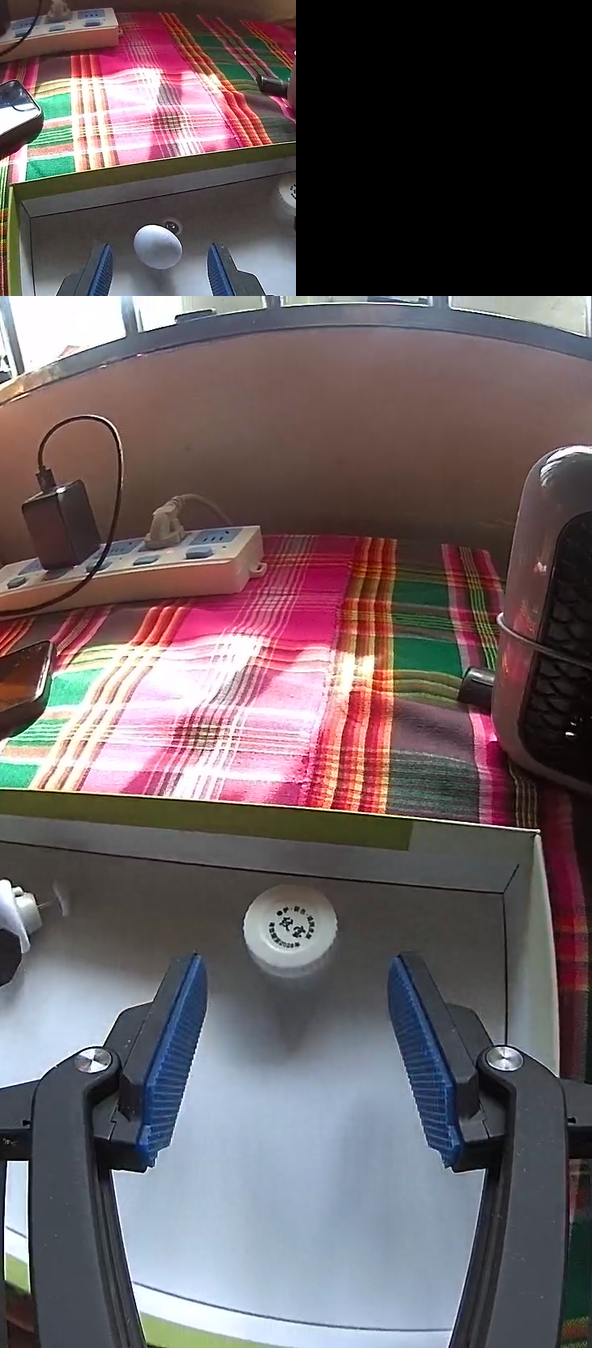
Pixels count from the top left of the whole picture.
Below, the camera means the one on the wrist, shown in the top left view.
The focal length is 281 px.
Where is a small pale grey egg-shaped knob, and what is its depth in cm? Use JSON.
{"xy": [157, 246], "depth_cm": 13.6}
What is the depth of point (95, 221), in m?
0.16
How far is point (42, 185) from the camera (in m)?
0.14
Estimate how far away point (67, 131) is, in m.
0.21
